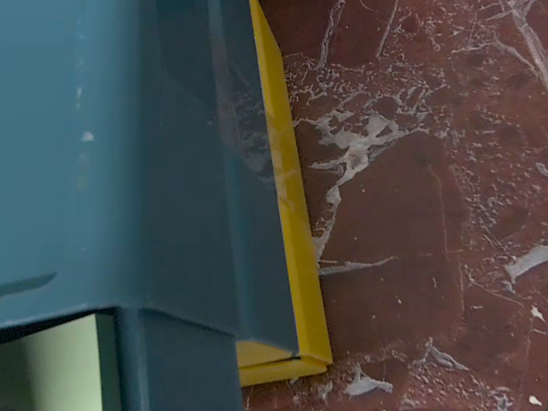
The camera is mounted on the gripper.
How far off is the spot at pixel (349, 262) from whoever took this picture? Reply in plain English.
Looks like 0.328 m.
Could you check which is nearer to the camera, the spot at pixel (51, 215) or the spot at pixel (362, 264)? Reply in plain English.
The spot at pixel (51, 215) is nearer.
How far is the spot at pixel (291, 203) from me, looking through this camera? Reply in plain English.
0.308 m.
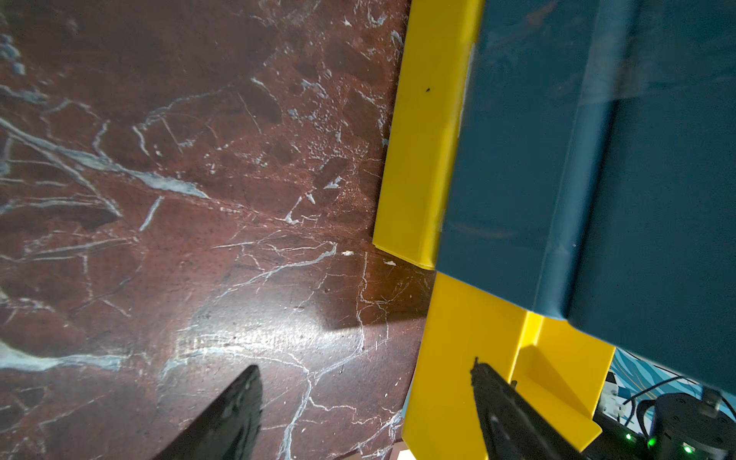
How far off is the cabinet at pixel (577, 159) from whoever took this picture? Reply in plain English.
Looks like 0.108 m.
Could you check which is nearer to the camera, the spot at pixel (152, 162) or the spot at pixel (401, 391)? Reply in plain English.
The spot at pixel (152, 162) is nearer.
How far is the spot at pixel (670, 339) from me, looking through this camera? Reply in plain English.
0.082 m.
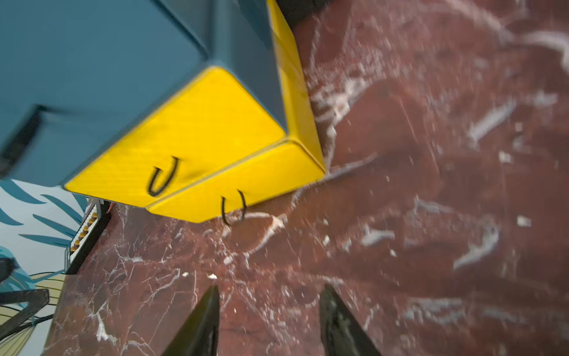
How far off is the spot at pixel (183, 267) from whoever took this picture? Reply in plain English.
Looks like 0.282 m.
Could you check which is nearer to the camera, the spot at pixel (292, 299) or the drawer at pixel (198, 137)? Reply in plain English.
The drawer at pixel (198, 137) is nearer.
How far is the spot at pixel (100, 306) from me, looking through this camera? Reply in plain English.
0.356 m.
